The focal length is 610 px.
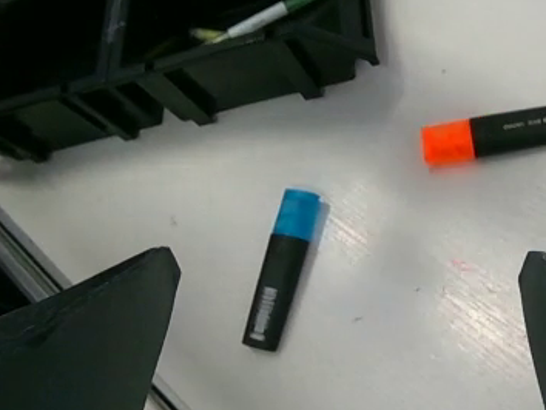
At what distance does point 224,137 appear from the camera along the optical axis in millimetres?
467

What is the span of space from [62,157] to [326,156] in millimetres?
241

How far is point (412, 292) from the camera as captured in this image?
357 mm

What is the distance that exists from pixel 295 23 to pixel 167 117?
0.534 ft

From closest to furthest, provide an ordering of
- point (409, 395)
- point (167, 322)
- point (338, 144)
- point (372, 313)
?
1. point (167, 322)
2. point (409, 395)
3. point (372, 313)
4. point (338, 144)

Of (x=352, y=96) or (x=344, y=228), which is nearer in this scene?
(x=344, y=228)

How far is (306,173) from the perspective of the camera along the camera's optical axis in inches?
16.65

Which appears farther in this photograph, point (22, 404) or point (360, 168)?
point (360, 168)

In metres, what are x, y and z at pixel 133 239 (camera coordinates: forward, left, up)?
(0.469, 0.101, -0.025)

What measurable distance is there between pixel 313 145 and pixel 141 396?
308 mm

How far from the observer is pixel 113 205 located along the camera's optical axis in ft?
1.610

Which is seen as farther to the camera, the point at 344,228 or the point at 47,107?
the point at 47,107

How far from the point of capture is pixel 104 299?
0.119 metres

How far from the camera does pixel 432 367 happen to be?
33.6 cm

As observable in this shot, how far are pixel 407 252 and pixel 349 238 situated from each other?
4.1cm

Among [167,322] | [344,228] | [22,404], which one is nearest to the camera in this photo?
[22,404]

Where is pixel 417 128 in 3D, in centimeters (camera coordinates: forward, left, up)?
(39.7, -9.7, 5.1)

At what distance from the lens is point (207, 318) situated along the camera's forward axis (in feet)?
1.360

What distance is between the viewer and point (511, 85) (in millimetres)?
377

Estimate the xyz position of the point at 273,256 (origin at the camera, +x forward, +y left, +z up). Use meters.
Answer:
(0.392, -0.002, -0.033)

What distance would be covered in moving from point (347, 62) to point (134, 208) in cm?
19.6

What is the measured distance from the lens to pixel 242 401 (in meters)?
0.381

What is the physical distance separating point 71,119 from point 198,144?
9.8cm
